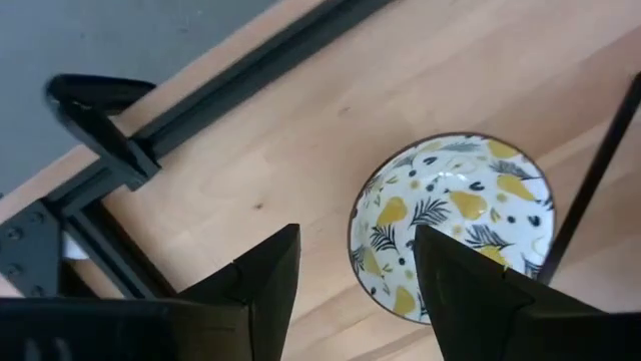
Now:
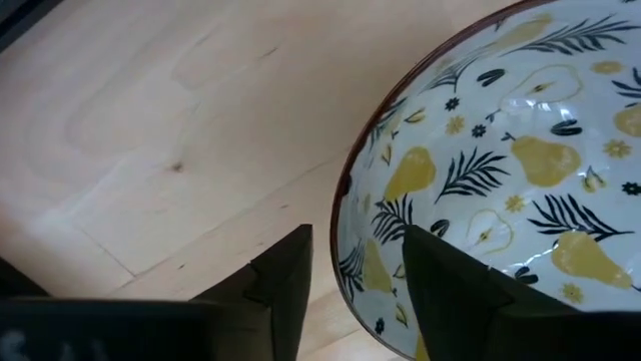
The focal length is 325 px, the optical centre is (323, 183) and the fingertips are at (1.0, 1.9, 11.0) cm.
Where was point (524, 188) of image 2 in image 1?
[460, 220]
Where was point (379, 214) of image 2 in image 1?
[374, 233]
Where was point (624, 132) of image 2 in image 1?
[501, 189]
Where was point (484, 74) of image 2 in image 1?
[426, 159]
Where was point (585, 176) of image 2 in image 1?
[490, 213]
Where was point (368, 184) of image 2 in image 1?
[366, 216]
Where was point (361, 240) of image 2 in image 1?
[363, 245]
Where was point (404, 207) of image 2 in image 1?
[389, 230]
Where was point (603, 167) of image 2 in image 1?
[498, 208]
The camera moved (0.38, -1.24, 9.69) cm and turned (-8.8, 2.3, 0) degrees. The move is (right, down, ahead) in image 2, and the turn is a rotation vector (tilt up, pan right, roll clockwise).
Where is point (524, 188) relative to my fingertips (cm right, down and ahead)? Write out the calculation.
Match in image 1: (460, 220)
Lens distortion: small
With the camera's turn undone = (460, 220) rotated by (8.8, -2.3, 0) degrees = (444, 170)
Disparity in x = 444 - 524 = -80 px
Pixels from centre = 444 - 323 = 121 px
Depth = (focal length * move right - pixels from centre * move ahead) / disparity = (325 * 0.38 - 121 * 9.69) / (-80) = (123.5 - 1172.49) / (-80) = -1048.99 / (-80) = 13.1 cm
Right of the camera = (x - centre x) * depth / focal length = (524 - 323) * 13.1 / 325 = 8.1 cm
Down from the camera = (y - centre y) * depth / focal length = (188 - 183) * 13.1 / 325 = 0.2 cm
Offset = (right, down, depth) - fingertips = (8.1, 0.2, 13.1) - (1.0, 1.9, 11.0) = (7.1, -1.7, 2.1) cm
Would the fingertips close on that exact spot? no
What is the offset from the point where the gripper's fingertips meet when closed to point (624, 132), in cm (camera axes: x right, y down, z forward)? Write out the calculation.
Match in image 1: (501, 189)
Lens distortion: small
With the camera's turn undone = (501, 189) rotated by (8.8, -2.3, 0) degrees = (486, 139)
Disparity in x = 486 - 624 = -138 px
Pixels from centre = 486 - 323 = 163 px
Depth = (focal length * move right - pixels from centre * move ahead) / disparity = (325 * 0.38 - 163 * 9.69) / (-138) = (123.5 - 1579.47) / (-138) = -1455.97 / (-138) = 10.6 cm
Right of the camera ~ 10.0 cm
Down from the camera ~ -1.7 cm
Offset = (right, down, depth) - fingertips = (10.0, -1.7, 10.6) - (1.0, 1.9, 11.0) = (9.0, -3.6, -0.4) cm
Would the fingertips close on that exact spot? no
